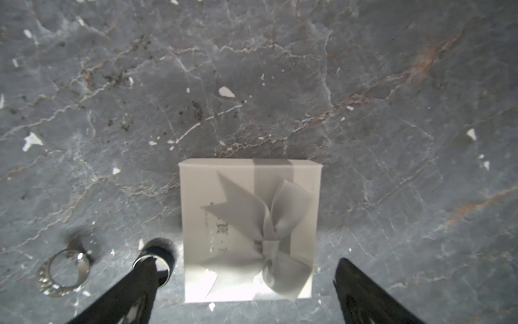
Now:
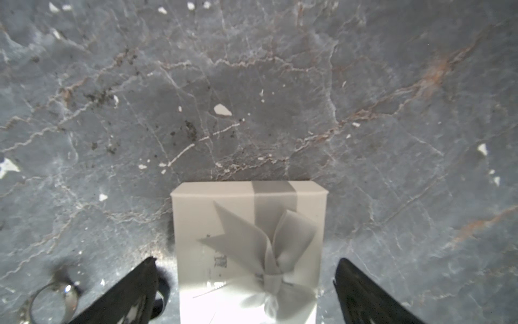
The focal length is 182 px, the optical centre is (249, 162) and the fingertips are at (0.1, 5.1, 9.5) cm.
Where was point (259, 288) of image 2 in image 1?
[258, 254]
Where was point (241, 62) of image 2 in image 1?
[243, 49]
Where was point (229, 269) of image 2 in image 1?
[231, 235]
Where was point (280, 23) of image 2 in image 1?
[279, 13]
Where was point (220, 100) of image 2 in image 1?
[224, 83]
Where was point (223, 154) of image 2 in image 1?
[227, 133]
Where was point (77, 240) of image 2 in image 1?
[91, 210]
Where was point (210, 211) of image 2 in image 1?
[213, 180]
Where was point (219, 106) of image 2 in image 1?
[223, 88]
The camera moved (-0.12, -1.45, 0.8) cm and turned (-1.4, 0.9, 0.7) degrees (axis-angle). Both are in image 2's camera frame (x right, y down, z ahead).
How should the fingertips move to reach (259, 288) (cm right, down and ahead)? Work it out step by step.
In image 1: (258, 254)
Lens distortion: small
With the camera's turn undone = (258, 254) rotated by (1.4, -0.9, -0.7) degrees = (256, 248)
Parallax in y = 248 - 288 = -40 px
Pixels from centre = 248 - 162 = 86 px
Depth = (focal length * move down - pixels from centre * move ahead) / parallax = (182 * (-1.45) - 86 * 0.8) / (-40) = (-263.9 - 68.8) / (-40) = -332.7 / (-40) = 8.3 cm
Right of the camera ≈ 0.5 cm
Down from the camera ≈ 5.4 cm
Offset = (right, down, depth) - fingertips = (0.5, 5.4, 8.3) - (0.1, 5.1, 9.5) = (0.4, 0.3, -1.2) cm
Between the fingers? yes
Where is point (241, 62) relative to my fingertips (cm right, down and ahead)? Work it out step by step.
In image 1: (243, 49)
Lens distortion: small
With the camera's turn undone = (243, 49) rotated by (1.4, -0.9, -0.7) degrees = (239, 43)
Parallax in y = 43 - 62 = -19 px
Pixels from centre = 43 - 162 = -119 px
Depth = (focal length * move down - pixels from centre * move ahead) / parallax = (182 * (-1.45) - (-119) * 0.8) / (-19) = (-263.9 - (-95.2)) / (-19) = -168.7 / (-19) = 8.9 cm
Right of the camera ≈ -0.4 cm
Down from the camera ≈ -4.5 cm
Offset = (right, down, depth) - fingertips = (-0.4, -4.5, 8.9) - (0.1, 5.1, 9.5) = (-0.5, -9.6, -0.6) cm
Between the fingers? no
